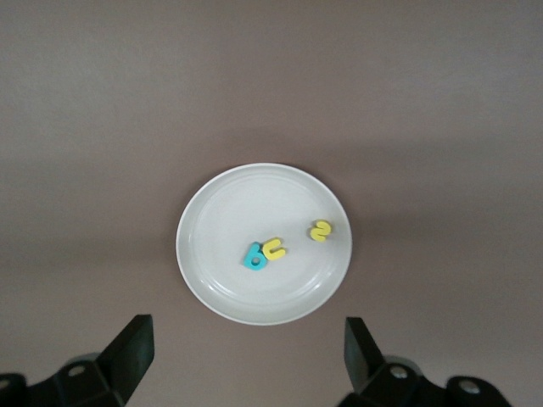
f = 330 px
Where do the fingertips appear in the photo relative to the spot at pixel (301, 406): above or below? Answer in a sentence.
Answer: In the photo, the fingertips are above the spot at pixel (301, 406).
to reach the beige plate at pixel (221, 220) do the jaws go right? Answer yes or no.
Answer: No
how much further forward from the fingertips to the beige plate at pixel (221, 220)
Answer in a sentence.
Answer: The approach depth from the fingertips to the beige plate at pixel (221, 220) is about 223 mm.
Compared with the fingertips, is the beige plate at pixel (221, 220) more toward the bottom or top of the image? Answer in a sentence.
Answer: The beige plate at pixel (221, 220) is nearer the top of the image than the fingertips.
